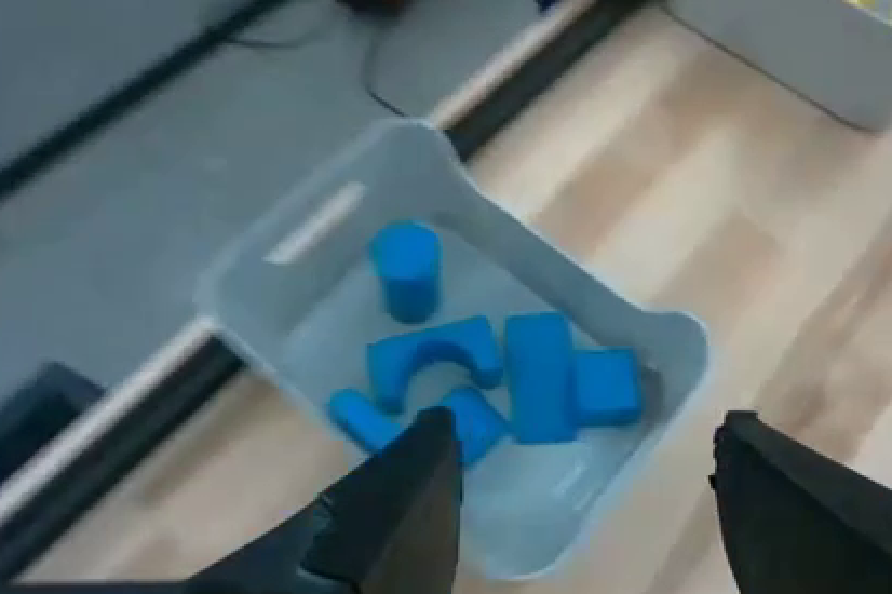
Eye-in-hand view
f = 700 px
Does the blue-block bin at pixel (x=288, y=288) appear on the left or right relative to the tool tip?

left

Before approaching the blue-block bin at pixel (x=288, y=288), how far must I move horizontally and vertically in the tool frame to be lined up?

left by 5.2 in, down by 2.0 in

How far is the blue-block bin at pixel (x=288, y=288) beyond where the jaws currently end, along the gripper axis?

9.4 in

